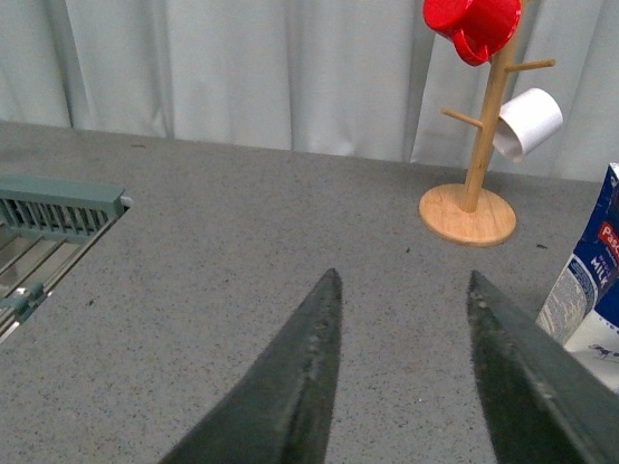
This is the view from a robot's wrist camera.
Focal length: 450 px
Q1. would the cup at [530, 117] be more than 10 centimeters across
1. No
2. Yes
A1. 1

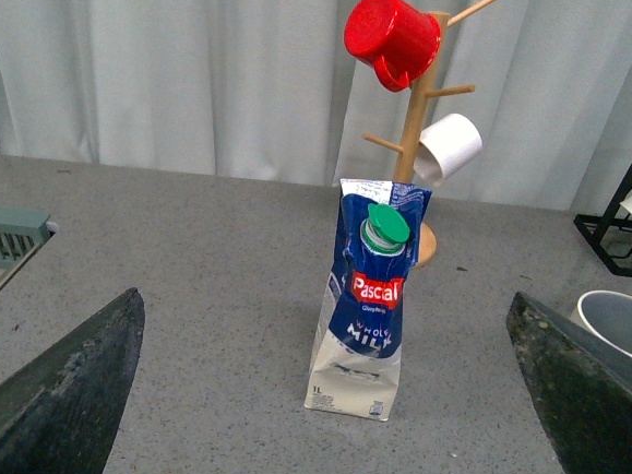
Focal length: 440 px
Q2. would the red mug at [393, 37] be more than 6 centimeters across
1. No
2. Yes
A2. 2

